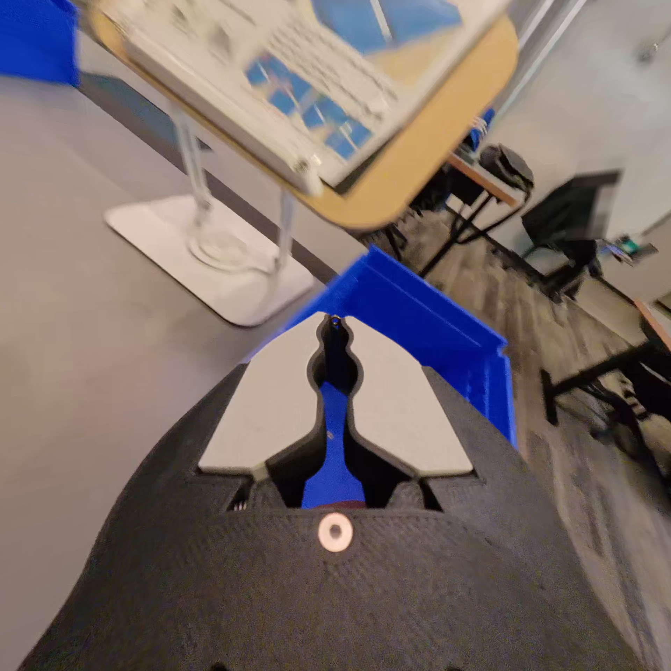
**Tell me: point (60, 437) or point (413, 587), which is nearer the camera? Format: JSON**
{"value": "point (413, 587)"}

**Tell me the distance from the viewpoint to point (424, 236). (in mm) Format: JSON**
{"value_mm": 3089}

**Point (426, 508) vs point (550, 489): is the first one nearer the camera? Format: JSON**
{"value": true}

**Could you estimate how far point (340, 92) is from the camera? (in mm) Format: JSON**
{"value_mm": 241}

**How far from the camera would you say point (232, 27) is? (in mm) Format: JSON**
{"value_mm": 249}

